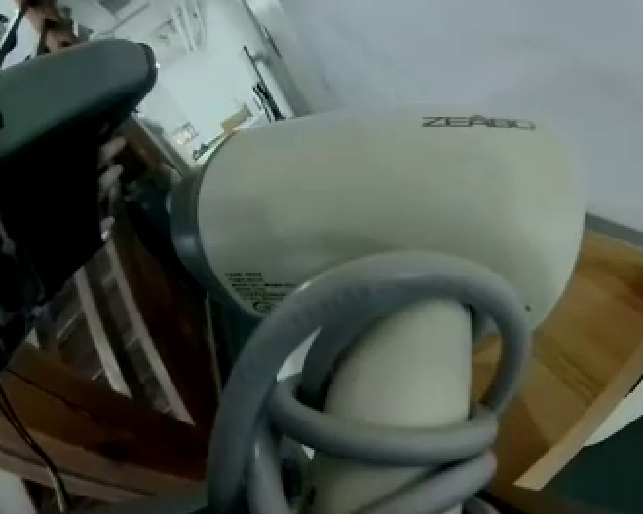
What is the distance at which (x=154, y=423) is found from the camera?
493mm

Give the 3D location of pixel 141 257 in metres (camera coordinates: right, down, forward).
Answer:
(-0.772, -0.020, 1.208)

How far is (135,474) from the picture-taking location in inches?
14.97

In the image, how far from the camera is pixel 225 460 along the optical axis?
58mm

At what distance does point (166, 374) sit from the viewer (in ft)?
2.753

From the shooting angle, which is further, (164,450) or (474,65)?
(474,65)

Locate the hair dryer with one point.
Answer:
(382, 201)

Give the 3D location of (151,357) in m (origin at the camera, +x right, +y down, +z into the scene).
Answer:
(-0.565, 0.301, 0.872)

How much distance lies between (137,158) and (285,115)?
2.030m

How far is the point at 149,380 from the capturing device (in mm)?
853

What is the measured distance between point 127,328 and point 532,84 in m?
1.419

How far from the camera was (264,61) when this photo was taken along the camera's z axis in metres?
3.062

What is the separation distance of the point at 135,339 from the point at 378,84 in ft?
5.033

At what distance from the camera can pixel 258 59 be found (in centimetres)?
306.6

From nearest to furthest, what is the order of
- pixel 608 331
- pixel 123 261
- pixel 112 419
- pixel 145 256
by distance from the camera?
pixel 608 331 → pixel 112 419 → pixel 123 261 → pixel 145 256

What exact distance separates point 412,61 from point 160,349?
1405 millimetres

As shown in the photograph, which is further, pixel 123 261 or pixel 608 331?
pixel 123 261

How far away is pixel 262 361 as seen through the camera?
6.2cm
